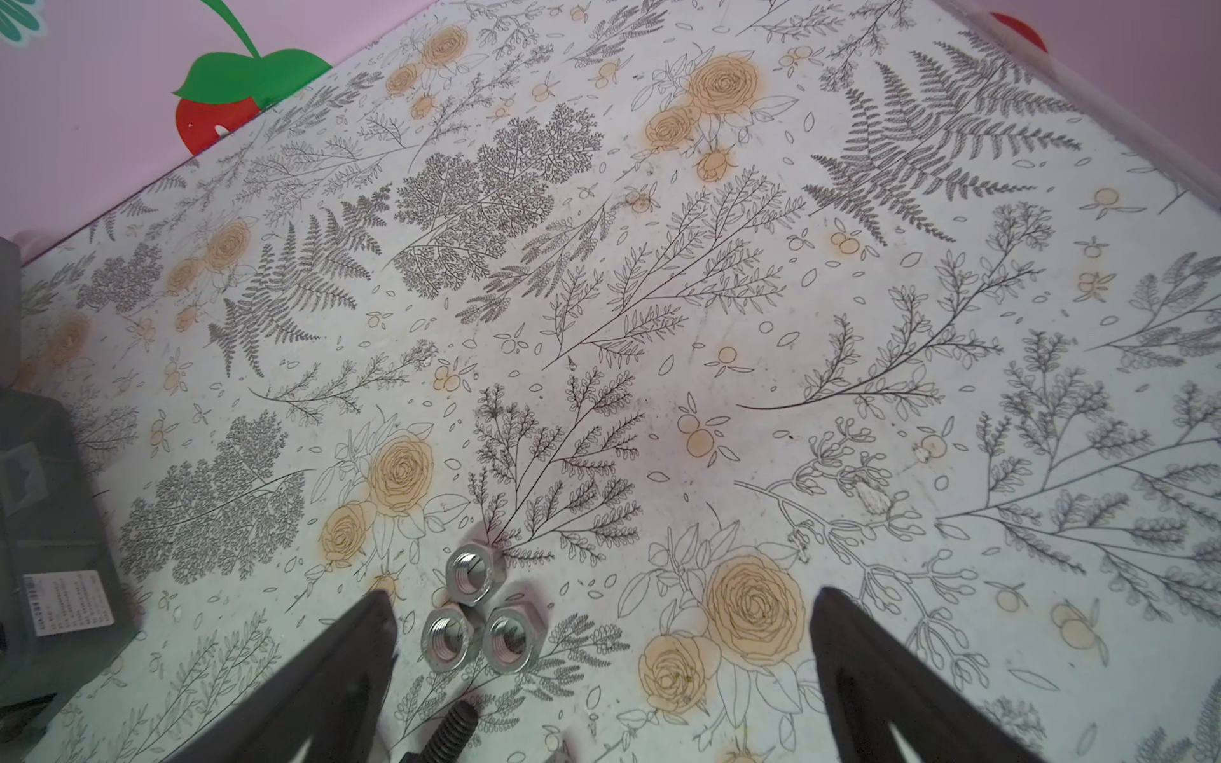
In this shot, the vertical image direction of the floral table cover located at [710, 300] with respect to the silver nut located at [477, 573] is up.
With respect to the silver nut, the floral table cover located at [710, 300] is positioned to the right in the frame.
